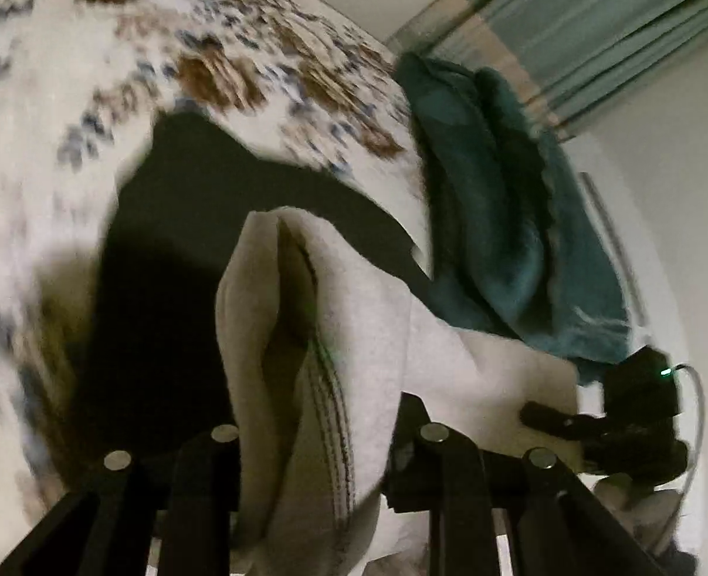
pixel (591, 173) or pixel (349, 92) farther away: pixel (591, 173)
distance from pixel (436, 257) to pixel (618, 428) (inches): 16
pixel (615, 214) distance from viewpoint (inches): 41
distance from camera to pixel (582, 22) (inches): 32
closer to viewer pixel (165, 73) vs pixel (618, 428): pixel (618, 428)
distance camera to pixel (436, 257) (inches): 23
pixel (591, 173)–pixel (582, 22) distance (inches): 23
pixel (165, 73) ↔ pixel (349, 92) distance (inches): 15
